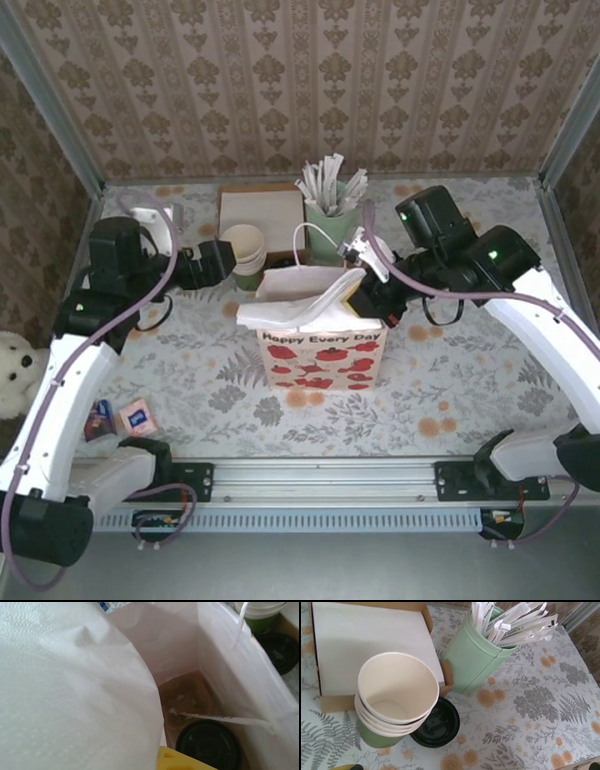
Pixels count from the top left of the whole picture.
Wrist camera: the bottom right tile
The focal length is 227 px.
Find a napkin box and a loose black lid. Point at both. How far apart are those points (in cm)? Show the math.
Napkin box: pixel (371, 627), depth ≈ 41.3 cm
Loose black lid: pixel (436, 723), depth ≈ 40.0 cm
Difference in the image plane ≈ 21.2 cm
Depth difference = 41.3 - 40.0 = 1.3 cm
Total distance = √(difference in the image plane² + depth difference²) = √(21.2² + 1.3²) = 21.2 cm
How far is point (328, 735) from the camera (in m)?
0.332
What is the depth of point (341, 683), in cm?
33.9
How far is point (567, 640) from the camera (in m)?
0.829
